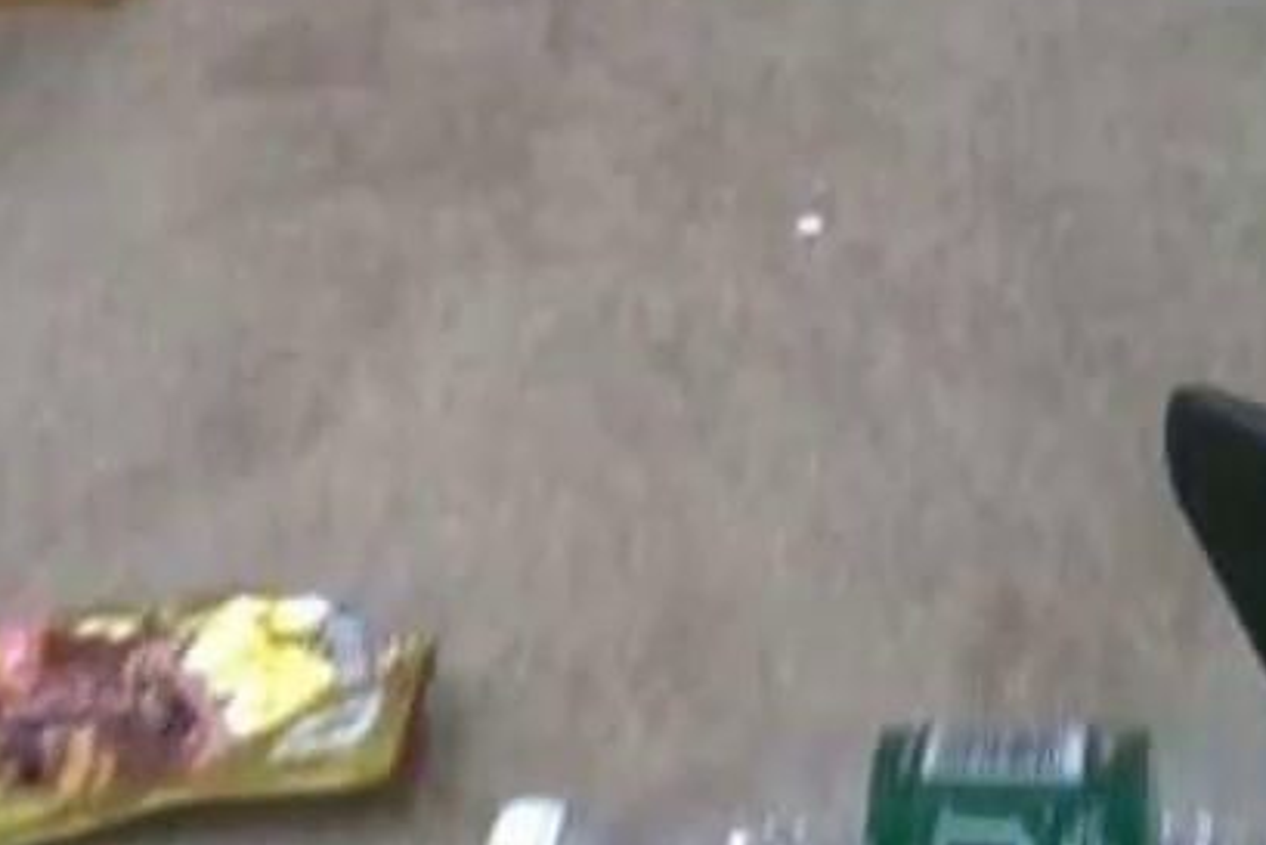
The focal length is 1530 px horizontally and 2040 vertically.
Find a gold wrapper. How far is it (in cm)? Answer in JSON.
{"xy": [119, 716], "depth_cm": 44.0}
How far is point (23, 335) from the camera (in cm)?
62.2
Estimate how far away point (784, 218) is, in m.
0.545
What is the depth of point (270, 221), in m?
0.633
